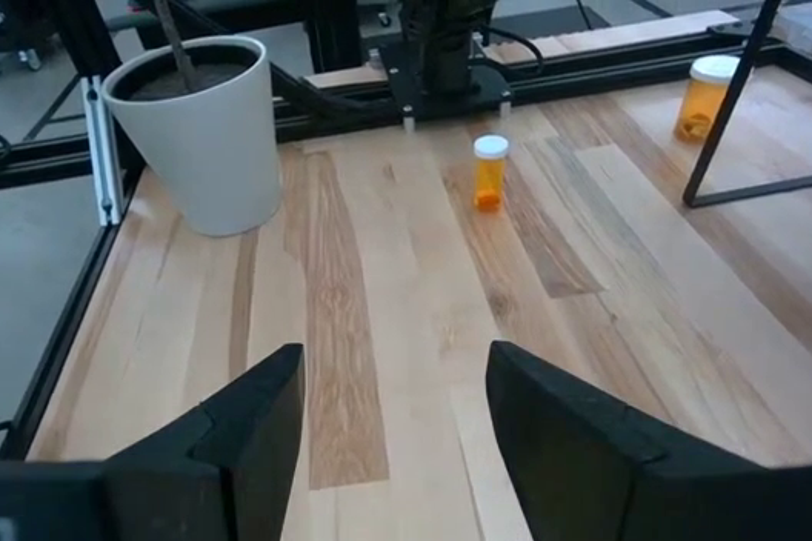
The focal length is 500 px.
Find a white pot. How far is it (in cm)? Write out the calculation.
Location: (202, 132)
Edges: (138, 146), (273, 129)
Size in the image = √((273 − 138)² + (146 − 129)²) = 136 px
Real size ≈ 11.3 cm
Distance = focal length × real size ÷ size in the image = 500 × 11.3 ÷ 136 = 41.5 cm
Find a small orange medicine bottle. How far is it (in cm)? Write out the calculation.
Location: (489, 145)
Edges: (491, 136), (491, 209)
Size in the image = 209 − 136 = 73 px
Real size ≈ 6.3 cm
Distance = focal length × real size ÷ size in the image = 500 × 6.3 ÷ 73 = 43.2 cm
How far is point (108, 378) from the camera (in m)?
0.36
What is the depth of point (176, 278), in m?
0.43
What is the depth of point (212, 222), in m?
0.45
